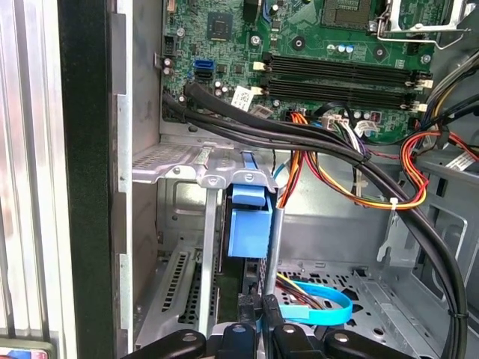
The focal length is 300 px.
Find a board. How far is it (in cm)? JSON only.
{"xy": [337, 44], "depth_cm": 26.5}
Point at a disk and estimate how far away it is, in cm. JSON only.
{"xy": [250, 228], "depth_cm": 15.8}
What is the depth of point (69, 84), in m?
0.121
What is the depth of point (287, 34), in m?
0.262
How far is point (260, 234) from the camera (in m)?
0.159
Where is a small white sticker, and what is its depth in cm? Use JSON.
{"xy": [241, 94], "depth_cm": 21.0}
